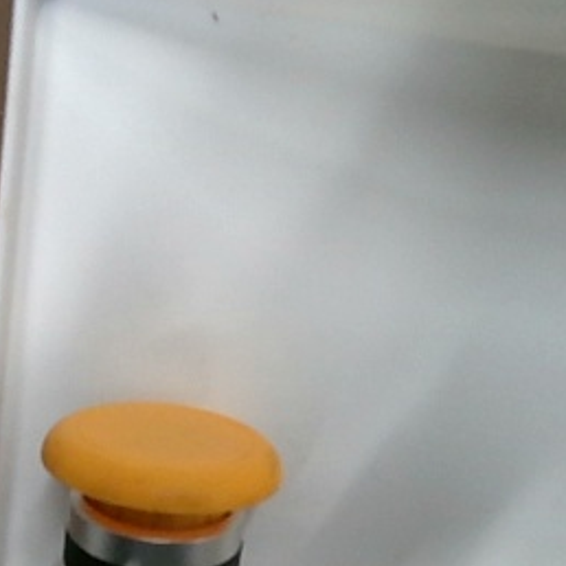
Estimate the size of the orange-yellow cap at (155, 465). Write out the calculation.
Real size: about 3.9 cm
Endpoints: (47, 465), (279, 465)
Apparent size = 279 - 47 = 232 px
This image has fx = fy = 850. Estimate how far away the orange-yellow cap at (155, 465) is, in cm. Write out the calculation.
Distance = focal length * real size / apparent size = 850 * 3.9 / 232 = 14.3 cm
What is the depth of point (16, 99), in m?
0.144
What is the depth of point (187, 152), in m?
0.152
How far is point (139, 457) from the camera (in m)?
0.139
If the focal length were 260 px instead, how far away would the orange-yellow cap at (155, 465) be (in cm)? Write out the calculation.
Distance = focal length * real size / apparent size = 260 * 3.9 / 232 = 4.4 cm
